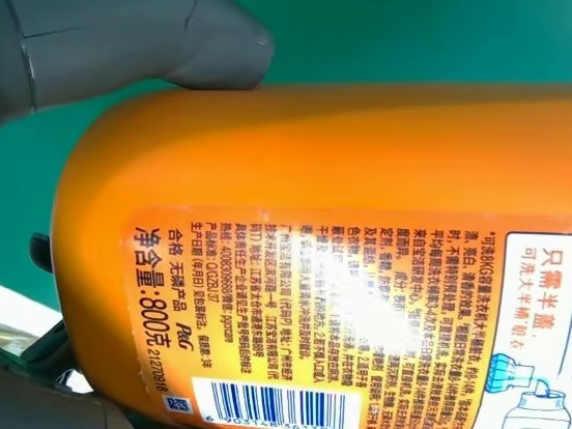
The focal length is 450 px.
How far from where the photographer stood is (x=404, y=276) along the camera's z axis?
0.081 m

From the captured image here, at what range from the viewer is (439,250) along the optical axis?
7.9 cm

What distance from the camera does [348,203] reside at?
8.0cm

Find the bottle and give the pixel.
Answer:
(401,160)

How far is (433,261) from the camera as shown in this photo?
79 millimetres
